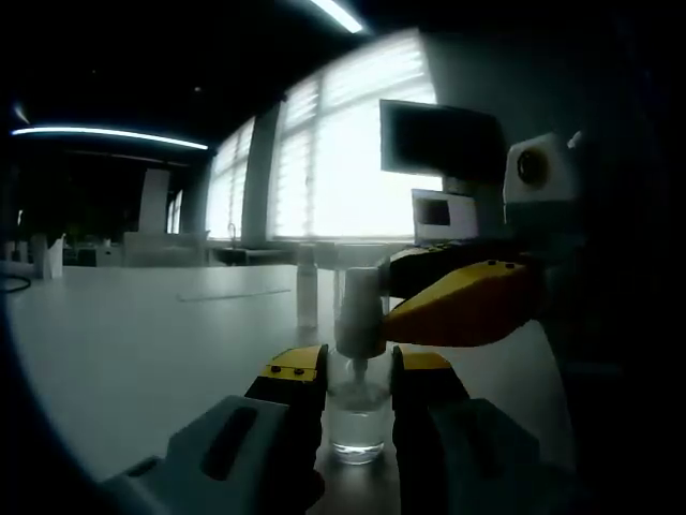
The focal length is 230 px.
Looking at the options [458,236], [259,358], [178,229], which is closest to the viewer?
[259,358]

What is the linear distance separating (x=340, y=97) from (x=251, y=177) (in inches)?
59.69

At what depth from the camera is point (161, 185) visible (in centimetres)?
377.1

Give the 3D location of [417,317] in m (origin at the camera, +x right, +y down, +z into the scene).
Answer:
(0.021, 0.022, 0.068)

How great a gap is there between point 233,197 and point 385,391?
3.49 meters

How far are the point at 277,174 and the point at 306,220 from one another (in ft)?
2.48

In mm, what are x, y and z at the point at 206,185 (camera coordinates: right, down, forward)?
(-2953, -1287, 3888)

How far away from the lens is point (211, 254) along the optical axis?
7.809 ft

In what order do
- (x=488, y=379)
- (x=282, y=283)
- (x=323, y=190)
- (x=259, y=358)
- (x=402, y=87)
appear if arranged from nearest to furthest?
(x=488, y=379)
(x=259, y=358)
(x=282, y=283)
(x=402, y=87)
(x=323, y=190)

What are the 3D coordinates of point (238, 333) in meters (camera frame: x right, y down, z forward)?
(-0.150, 0.114, 0.265)

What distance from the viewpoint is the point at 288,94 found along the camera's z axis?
7.472ft

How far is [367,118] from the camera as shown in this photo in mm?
1575

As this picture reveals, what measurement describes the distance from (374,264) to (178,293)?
1.765ft

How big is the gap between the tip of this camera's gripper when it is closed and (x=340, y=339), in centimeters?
3.7

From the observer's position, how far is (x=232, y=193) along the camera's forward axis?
3036 millimetres

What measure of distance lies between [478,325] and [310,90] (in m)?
2.67

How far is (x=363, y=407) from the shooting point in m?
0.08

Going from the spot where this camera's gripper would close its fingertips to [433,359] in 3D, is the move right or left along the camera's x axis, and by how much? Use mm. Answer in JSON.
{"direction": "right", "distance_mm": 39}

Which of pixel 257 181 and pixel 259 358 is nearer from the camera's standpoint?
pixel 259 358

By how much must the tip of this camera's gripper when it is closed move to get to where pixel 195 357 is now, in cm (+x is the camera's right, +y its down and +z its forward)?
(-15.7, 6.3, 5.1)

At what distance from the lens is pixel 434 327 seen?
0.07 meters

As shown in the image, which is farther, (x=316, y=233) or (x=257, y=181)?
(x=257, y=181)

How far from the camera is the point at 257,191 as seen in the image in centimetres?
247.5

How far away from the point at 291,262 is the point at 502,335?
1.97m

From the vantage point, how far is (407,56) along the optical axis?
1.32 m

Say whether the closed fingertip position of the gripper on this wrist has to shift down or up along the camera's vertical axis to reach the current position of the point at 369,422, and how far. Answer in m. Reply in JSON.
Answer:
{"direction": "down", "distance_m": 0.029}
